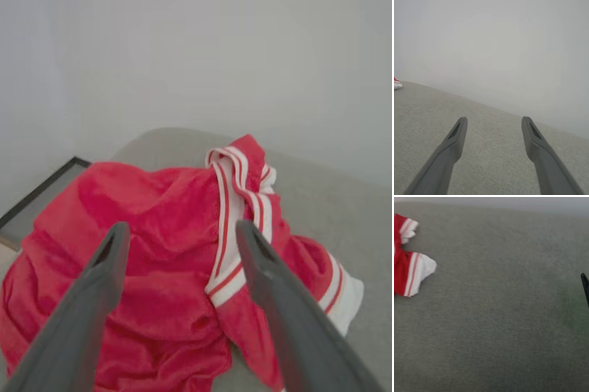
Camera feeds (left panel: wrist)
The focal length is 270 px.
Is the garment @ x=169, y=217 located more distant from the camera compared to pixel x=352, y=32?
nope
In this picture, how far from the camera is pixel x=103, y=102? Answer in a sentence.
Along the camera's viewing axis, pixel x=103, y=102 is 66.3 cm out.
how far apart pixel x=245, y=248 and the garment @ x=169, y=217
Answer in a sentence.
In the real scene, pixel x=245, y=248 and the garment @ x=169, y=217 are separated by 15.0 cm, point to point.
